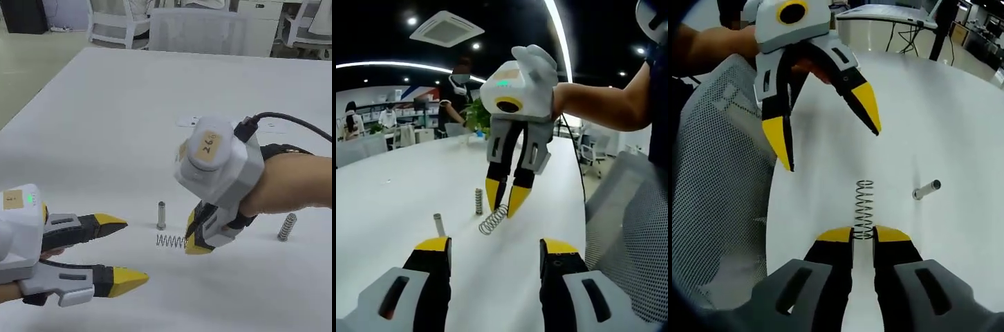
In terms of distance to the camera, which is greater: the spring at pixel column 864, row 203 or the pin at pixel column 926, row 188? Use a full sentence.
Of the spring at pixel column 864, row 203 and the pin at pixel column 926, row 188, the more remote from the camera is the spring.

depth of the point at column 956, row 110
Round it. Use a full sentence.
The point at column 956, row 110 is at a depth of 24 cm.

What's the camera's distance to the point at column 973, row 131? Round it. Use a full sentence.
The point at column 973, row 131 has a depth from the camera of 21 cm.

Quick check: how far is the spring at pixel column 864, row 203 from the pin at pixel column 926, row 188? Round it. Use a full sentence.
The actual distance between the spring at pixel column 864, row 203 and the pin at pixel column 926, row 188 is close to 8 cm.

Find the distance between the point at column 956, row 110 and the point at column 811, row 164. Round it. Use a full sentence.
Measured in 3D, the distance from the point at column 956, row 110 to the point at column 811, row 164 is 33 cm.

Can you tell if the point at column 899, row 156 is more than 40 cm away from the camera? (Y/N)
N

